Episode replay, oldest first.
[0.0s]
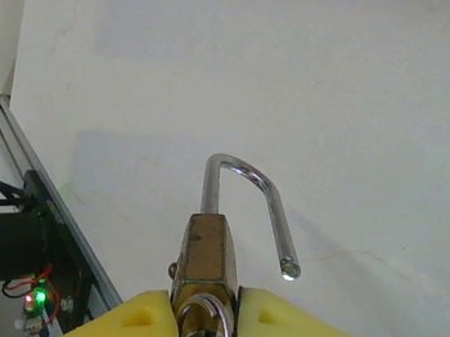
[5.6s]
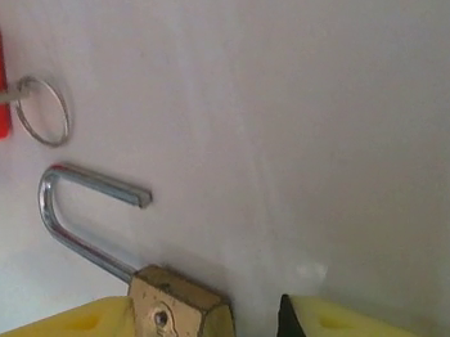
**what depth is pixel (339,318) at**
Pixel (339,318) sits about 8.3 centimeters away.

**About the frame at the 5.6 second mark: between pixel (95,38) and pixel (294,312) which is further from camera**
It would be pixel (95,38).

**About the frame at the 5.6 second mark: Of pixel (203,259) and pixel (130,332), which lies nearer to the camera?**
Closer: pixel (130,332)

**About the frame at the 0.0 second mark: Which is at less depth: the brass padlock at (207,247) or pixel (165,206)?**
The brass padlock at (207,247) is closer to the camera.

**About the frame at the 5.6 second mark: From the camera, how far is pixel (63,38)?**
Roughly 13.6 centimeters.

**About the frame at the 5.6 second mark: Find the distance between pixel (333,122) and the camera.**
Its depth is about 8.5 centimeters.

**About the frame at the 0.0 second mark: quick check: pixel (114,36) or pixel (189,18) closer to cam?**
Pixel (189,18) is closer to the camera.

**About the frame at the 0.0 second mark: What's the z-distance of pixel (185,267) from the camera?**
Somewhere near 8.9 centimeters.

